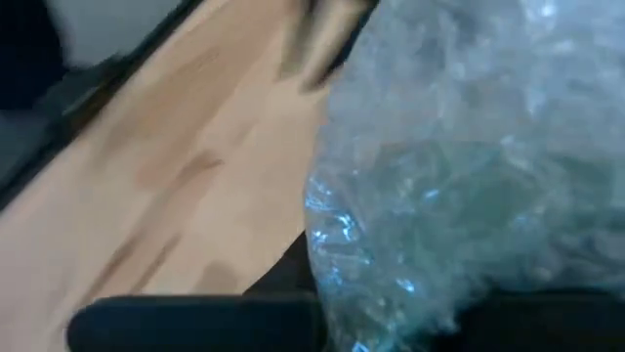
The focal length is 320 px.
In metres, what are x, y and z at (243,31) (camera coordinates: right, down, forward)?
(-0.095, -0.203, 0.441)

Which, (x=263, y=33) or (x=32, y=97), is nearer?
(x=32, y=97)

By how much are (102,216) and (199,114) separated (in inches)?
6.16

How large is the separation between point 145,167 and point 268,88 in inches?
7.54

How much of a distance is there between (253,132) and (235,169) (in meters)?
0.059

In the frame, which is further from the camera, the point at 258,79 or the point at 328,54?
the point at 258,79

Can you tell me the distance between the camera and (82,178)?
307mm

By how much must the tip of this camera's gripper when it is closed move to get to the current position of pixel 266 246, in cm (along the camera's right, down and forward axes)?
(-6.4, 6.3, 26.1)

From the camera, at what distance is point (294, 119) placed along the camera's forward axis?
1.465 ft

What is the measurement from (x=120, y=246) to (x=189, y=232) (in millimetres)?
64

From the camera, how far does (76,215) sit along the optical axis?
29.0cm

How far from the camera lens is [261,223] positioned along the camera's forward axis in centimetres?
37.7

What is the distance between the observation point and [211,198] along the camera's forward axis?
0.356 metres

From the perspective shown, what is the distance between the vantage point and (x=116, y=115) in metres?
0.344

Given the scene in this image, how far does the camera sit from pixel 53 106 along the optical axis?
0.965 feet

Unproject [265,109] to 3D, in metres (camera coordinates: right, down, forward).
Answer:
(-0.063, -0.092, 0.430)

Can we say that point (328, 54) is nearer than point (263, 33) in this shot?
Yes

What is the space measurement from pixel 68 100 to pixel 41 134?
0.136ft

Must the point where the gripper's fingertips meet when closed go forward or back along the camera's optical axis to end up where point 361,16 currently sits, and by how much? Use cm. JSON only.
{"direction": "forward", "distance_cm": 11.1}

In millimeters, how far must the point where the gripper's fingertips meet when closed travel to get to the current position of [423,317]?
60

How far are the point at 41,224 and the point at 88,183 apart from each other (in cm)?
5.1

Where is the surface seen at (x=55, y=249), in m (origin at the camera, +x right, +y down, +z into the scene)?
(-0.225, 0.063, 0.274)

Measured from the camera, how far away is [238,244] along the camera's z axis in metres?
0.354

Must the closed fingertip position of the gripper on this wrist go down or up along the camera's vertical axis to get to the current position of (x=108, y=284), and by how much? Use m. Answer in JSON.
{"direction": "down", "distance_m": 0.078}

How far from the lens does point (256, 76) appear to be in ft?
1.424
